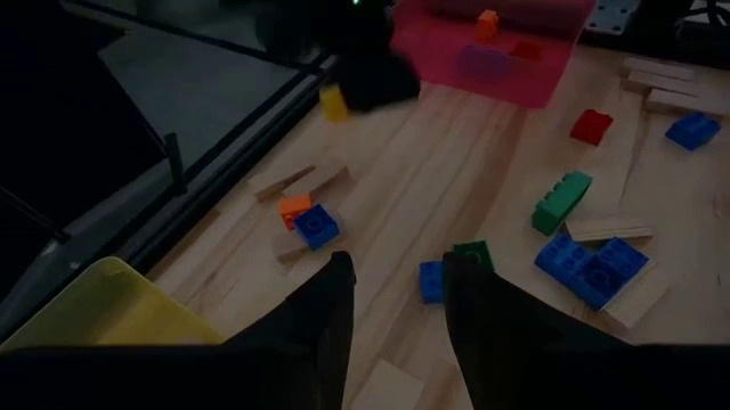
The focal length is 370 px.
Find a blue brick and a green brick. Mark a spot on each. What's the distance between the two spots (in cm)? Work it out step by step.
Blue brick: pixel (315, 226), depth: about 35.4 cm
Green brick: pixel (561, 199), depth: about 34.5 cm
Offset in the image plane: about 23.4 cm
Depth offset = 35.4 - 34.5 = 0.9 cm
Distance = sqrt(offset in the image plane^2 + depth offset^2) = sqrt(23.4^2 + 0.9^2) = 23.4 cm
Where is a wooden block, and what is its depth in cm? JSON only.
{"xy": [634, 64], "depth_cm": 48.8}
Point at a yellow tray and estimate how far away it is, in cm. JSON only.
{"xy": [110, 309], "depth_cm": 33.6}
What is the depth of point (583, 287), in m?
0.308
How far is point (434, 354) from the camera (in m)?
0.305
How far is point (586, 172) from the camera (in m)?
0.402
